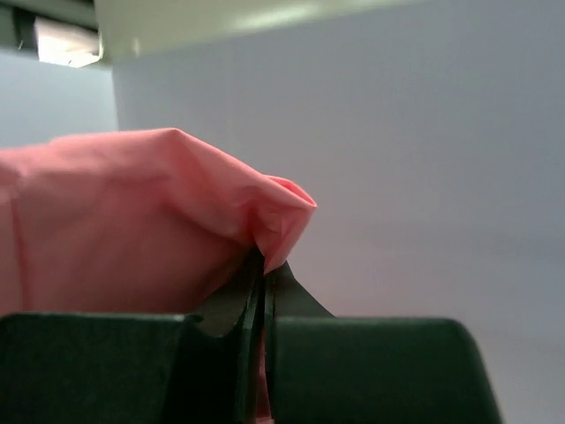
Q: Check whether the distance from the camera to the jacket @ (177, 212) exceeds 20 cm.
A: nope
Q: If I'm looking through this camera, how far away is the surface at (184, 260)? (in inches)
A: Roughly 4.9 in.
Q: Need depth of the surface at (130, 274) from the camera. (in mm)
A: 123 mm from the camera.
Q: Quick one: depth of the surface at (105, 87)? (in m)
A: The camera is 0.789 m from the surface at (105, 87).
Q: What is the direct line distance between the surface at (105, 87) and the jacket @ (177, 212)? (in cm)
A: roughly 81.9 cm
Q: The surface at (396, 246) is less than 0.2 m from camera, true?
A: nope
